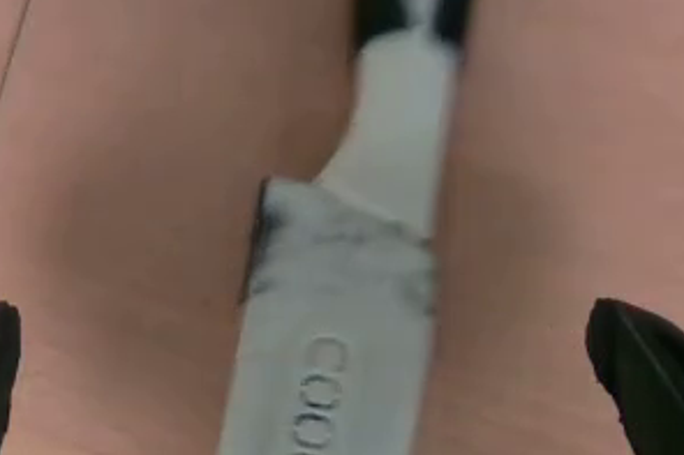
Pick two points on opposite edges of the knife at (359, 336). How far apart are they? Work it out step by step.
Physical size ≈ 4.6 cm
Opposite edges: (243, 317), (430, 349)
Apparent size = √((430 − 243)² + (349 − 317)²) = 190 px
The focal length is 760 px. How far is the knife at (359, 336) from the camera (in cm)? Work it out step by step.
Depth = focal length × physical size / apparent size = 760 × 4.6 / 190 = 18.4 cm
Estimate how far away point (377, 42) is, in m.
0.190
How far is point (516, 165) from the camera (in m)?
0.207
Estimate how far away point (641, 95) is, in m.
0.211
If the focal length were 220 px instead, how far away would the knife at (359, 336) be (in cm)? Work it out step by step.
Depth = focal length × physical size / apparent size = 220 × 4.6 / 190 = 5.3 cm
